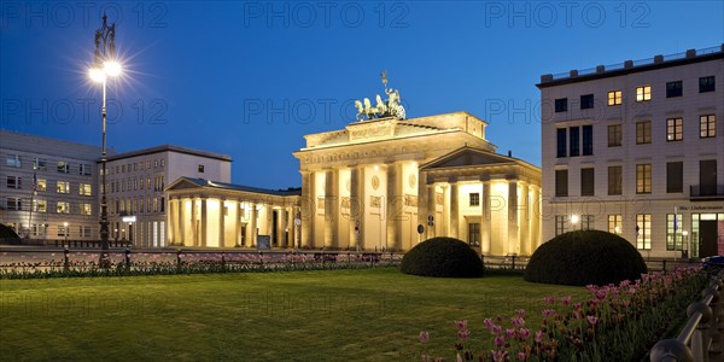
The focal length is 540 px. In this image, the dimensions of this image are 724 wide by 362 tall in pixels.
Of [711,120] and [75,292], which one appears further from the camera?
[711,120]

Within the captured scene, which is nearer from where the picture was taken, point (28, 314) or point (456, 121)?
point (28, 314)

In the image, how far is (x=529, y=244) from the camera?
62.2m

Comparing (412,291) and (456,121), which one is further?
(456,121)

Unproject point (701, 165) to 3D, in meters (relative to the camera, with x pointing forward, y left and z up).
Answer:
(45.97, -28.67, 1.27)

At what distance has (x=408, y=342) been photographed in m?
10.2

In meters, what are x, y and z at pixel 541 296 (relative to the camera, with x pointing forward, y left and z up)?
(18.97, -6.24, -4.01)

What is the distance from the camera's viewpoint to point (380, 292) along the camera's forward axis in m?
19.6

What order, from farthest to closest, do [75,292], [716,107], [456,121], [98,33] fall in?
1. [456,121]
2. [716,107]
3. [98,33]
4. [75,292]

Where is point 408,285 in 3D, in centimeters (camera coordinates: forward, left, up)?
(2325, -198, -446)

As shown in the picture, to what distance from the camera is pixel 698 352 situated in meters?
4.93

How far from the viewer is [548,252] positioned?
25.4m

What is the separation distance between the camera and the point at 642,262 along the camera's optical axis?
2436 centimetres

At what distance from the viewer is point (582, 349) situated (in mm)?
6270

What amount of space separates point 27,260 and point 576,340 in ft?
136

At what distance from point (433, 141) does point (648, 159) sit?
1048 inches

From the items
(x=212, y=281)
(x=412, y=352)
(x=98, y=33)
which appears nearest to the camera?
(x=412, y=352)

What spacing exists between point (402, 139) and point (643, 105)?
30170mm

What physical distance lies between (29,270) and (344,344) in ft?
66.3

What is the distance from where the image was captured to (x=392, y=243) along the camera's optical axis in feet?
234

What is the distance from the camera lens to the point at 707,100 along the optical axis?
4556cm

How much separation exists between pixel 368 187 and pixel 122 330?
6872 cm

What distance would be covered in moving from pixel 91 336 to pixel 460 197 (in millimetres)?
58216
